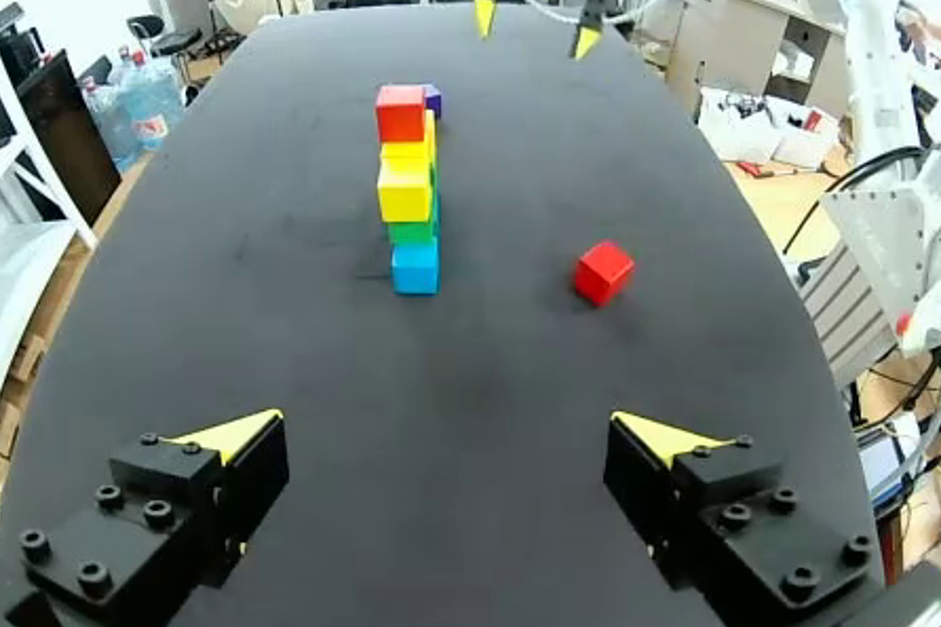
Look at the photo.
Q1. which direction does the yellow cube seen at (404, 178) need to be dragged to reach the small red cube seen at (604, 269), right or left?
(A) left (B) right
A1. (B)

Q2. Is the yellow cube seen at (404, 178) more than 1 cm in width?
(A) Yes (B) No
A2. (A)

